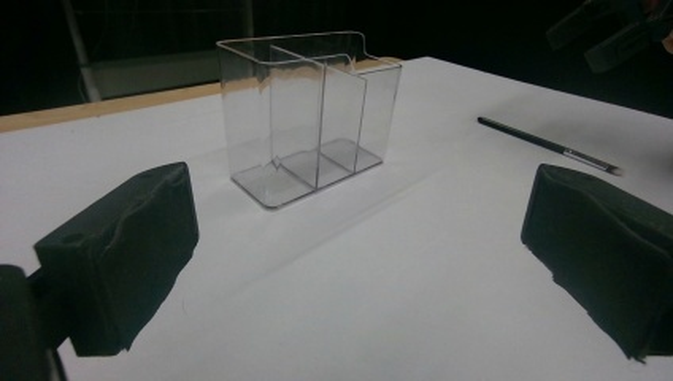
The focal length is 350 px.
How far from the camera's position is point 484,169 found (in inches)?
12.68

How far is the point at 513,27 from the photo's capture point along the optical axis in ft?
2.91

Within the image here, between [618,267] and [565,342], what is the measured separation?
0.456 ft

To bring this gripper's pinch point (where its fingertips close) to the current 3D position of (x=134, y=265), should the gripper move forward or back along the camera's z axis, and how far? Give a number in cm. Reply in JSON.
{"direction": "back", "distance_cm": 4.2}

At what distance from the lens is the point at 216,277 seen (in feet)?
0.62

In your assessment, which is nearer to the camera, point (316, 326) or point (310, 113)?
point (316, 326)

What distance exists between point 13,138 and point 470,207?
39.3cm

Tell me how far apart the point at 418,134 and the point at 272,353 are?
287 mm

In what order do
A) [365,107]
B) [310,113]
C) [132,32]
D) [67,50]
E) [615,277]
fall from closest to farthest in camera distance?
[615,277], [310,113], [365,107], [67,50], [132,32]

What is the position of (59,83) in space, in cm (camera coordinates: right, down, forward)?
(-107.1, -41.5, 132.0)

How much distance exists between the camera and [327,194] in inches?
10.45

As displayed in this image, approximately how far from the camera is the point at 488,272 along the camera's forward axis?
8.25 inches

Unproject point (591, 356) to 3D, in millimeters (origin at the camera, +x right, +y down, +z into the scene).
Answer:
(124, 81, 166)

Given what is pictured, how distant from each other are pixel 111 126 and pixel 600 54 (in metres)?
0.46

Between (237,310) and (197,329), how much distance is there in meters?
0.02

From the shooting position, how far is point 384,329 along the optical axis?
169 mm

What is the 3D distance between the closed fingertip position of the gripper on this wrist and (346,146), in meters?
0.16

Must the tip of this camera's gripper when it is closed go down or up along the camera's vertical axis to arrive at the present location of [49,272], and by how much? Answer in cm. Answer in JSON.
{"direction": "down", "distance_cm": 1.8}

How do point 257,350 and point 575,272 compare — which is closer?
point 575,272

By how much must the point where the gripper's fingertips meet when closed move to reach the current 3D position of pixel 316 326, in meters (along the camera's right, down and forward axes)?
(-0.014, 0.071, 0.060)

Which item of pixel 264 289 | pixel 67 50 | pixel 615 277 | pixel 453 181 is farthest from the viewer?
pixel 67 50

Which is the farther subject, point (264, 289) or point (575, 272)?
point (264, 289)

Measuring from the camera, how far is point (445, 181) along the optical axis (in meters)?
0.30

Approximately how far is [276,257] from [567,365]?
157mm

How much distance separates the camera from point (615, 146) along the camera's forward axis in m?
0.39

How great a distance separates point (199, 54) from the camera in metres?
1.72

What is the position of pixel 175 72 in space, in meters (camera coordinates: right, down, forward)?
(-0.789, -0.580, 1.677)
